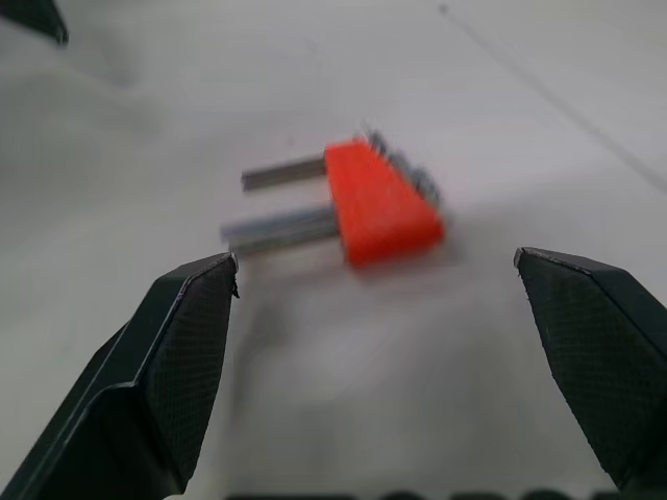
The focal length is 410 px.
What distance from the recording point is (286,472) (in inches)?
3.29

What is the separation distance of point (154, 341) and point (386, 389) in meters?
0.055

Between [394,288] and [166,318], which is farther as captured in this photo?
[394,288]

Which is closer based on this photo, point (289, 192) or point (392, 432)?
point (392, 432)

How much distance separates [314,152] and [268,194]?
0.025 metres

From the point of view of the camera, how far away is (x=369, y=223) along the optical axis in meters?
0.107

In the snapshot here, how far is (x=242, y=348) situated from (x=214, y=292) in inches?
0.91

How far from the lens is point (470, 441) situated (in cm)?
8.5

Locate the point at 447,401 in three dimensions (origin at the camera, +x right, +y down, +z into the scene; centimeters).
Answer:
(2.7, 3.4, 9.1)

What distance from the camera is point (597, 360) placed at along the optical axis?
2.77 inches

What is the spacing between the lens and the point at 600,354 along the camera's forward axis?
0.070 metres

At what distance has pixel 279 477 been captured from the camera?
0.271ft

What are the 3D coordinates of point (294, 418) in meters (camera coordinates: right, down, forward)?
(-0.007, 0.038, 0.092)

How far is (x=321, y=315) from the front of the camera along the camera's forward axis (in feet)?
0.356

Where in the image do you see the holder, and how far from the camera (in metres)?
(379, 203), 0.111 metres

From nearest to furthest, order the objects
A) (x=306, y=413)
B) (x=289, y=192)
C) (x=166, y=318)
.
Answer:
(x=166, y=318) < (x=306, y=413) < (x=289, y=192)

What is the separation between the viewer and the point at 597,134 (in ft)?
0.506

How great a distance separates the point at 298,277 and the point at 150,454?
0.060 meters
